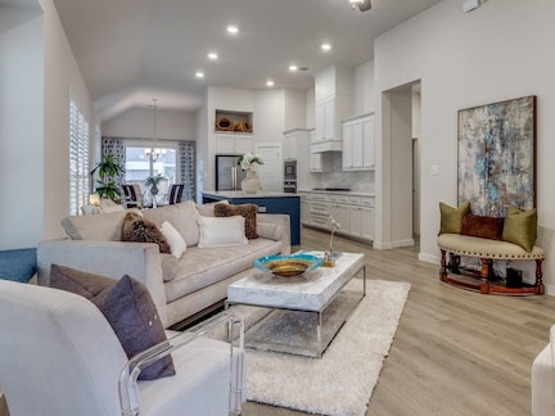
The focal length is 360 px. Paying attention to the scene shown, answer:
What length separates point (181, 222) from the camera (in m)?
3.73

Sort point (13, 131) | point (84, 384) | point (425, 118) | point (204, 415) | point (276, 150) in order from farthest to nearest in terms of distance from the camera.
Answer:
point (276, 150) → point (425, 118) → point (13, 131) → point (204, 415) → point (84, 384)

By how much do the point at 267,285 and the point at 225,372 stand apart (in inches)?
36.8

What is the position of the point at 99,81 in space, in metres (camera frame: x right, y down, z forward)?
(-3.24, -2.38, 7.10)

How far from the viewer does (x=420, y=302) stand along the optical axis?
3257 mm

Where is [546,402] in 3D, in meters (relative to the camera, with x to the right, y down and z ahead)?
(1.11, 0.80, 1.40)

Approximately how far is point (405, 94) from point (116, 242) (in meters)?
4.71

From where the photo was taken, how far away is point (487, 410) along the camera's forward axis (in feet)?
5.69

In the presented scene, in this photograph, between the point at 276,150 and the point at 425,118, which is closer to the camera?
the point at 425,118

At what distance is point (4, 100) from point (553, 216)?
466 cm

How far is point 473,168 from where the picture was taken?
390 centimetres

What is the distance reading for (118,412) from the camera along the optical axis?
1.19m

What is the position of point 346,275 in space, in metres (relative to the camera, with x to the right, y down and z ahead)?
(0.54, 0.51, 2.75)

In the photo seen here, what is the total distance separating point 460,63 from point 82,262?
14.2 feet

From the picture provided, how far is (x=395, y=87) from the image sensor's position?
5191mm

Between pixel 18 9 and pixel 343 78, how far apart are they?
217 inches

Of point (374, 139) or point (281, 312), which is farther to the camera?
point (374, 139)

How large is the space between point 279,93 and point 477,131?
19.7 feet

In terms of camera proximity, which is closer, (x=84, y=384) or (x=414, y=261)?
(x=84, y=384)

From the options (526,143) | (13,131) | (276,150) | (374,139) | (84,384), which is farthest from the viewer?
(276,150)

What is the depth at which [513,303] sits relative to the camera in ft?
10.2

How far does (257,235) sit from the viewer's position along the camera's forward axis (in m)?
4.07

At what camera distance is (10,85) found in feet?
9.07
